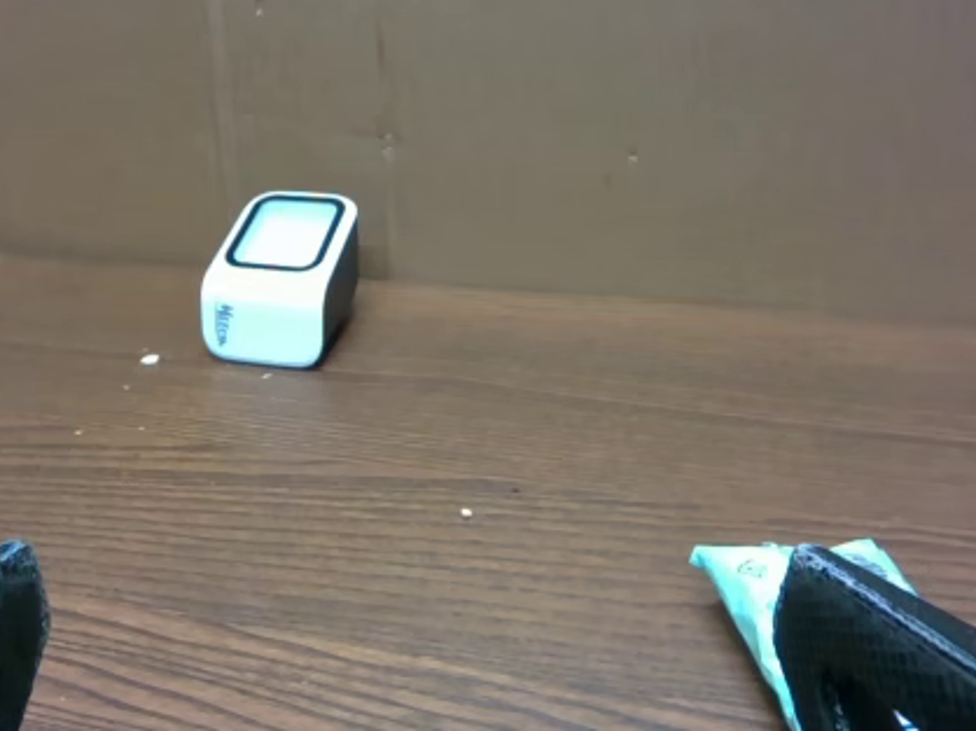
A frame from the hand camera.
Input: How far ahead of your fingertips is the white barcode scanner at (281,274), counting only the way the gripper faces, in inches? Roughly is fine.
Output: 16
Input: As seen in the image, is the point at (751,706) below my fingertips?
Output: yes
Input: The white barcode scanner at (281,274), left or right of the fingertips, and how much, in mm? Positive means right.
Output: -88
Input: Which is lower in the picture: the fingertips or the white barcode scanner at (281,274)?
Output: the fingertips
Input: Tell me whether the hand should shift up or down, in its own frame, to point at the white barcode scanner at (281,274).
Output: down
